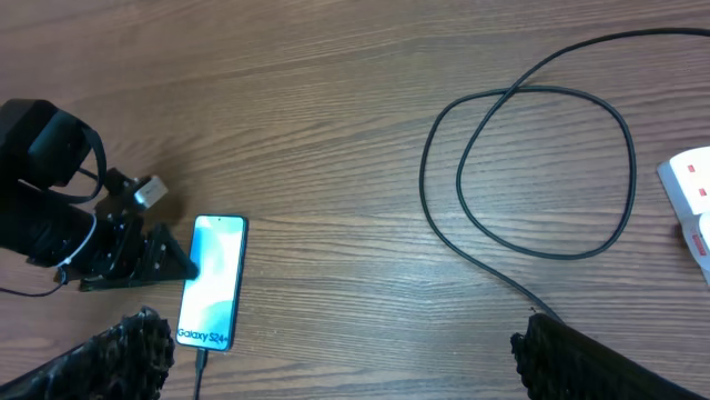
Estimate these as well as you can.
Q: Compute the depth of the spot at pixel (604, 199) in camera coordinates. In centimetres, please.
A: 35.5
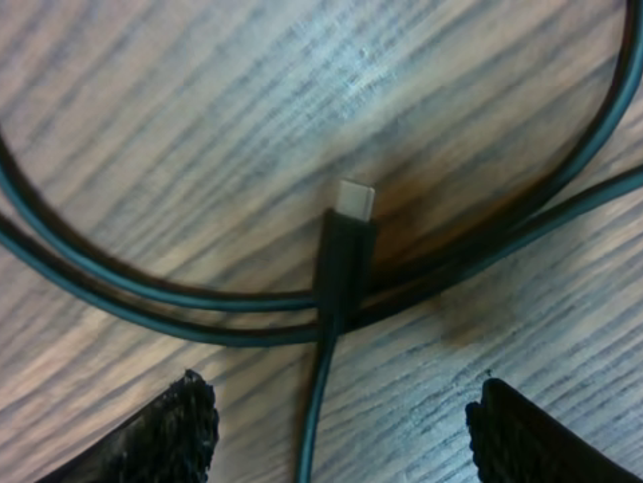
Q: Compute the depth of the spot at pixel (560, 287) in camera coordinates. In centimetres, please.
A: 10.8
